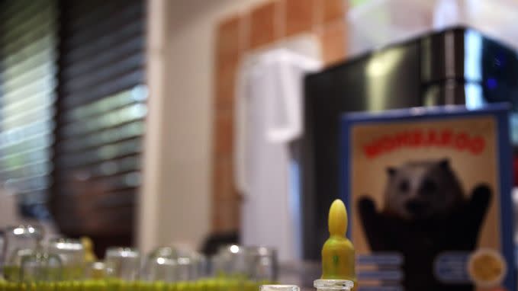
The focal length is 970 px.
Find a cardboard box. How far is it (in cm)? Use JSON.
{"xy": [432, 219], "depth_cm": 99.1}
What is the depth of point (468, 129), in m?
1.00
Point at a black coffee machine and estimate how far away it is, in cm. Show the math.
Pixel: (402, 88)
Opposite edges: (301, 157), (514, 49)
Span in the image = √((514 − 301)² + (157 − 49)²) = 239 px
True span ≈ 29.4 cm
Distance = focal length × true span / span in the image = 970 × 29.4 / 239 = 119.3 cm
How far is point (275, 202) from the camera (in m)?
1.62
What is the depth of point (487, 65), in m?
1.13
